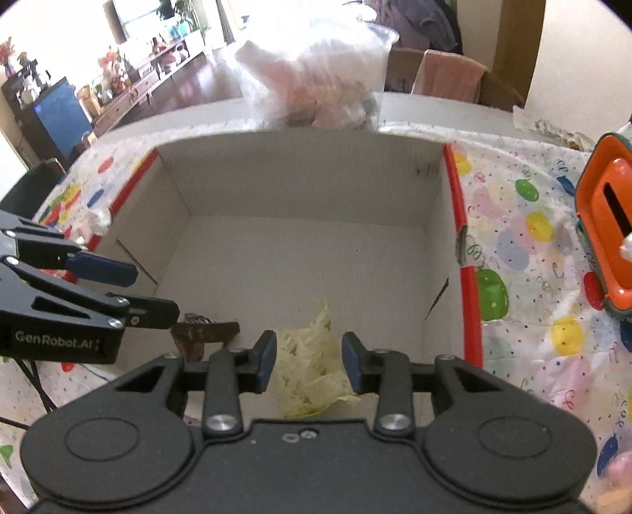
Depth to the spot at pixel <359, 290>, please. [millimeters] Estimated at 262 mm.
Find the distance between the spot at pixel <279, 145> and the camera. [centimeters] Estimated at 24.3 cm.
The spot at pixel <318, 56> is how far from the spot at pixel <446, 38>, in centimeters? They're about 160.7 cm apart.
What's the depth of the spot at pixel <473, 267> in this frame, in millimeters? About 144 mm from the camera.
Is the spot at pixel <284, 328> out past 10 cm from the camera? yes
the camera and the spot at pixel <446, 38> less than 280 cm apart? yes
